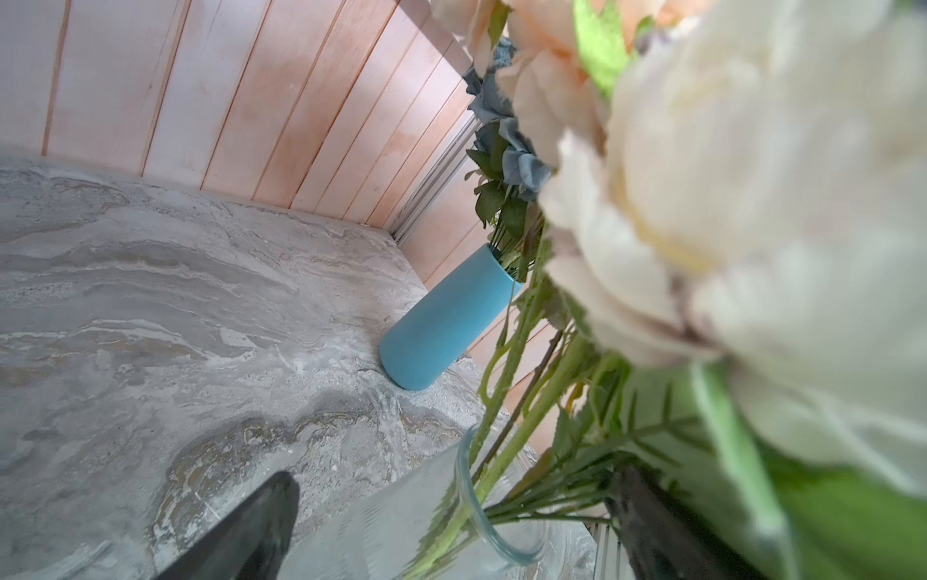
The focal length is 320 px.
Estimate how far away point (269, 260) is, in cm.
44.6
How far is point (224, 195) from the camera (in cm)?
49.5
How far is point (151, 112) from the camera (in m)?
0.38
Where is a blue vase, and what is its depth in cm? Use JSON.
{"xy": [442, 325], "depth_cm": 42.4}
